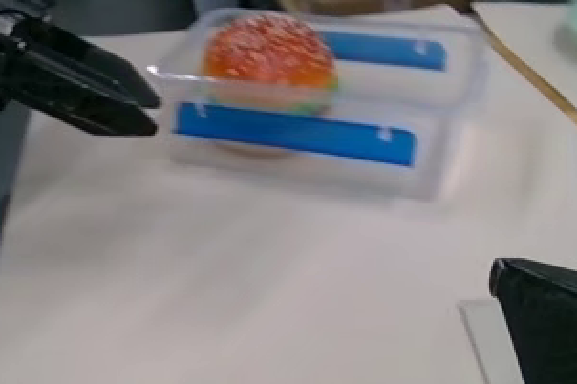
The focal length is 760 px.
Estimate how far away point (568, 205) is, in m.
0.436
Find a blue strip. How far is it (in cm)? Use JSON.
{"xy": [209, 121], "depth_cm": 45.7}
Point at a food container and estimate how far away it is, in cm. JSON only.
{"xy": [383, 130], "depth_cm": 42.4}
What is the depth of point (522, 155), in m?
0.484
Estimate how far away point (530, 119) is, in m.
0.525
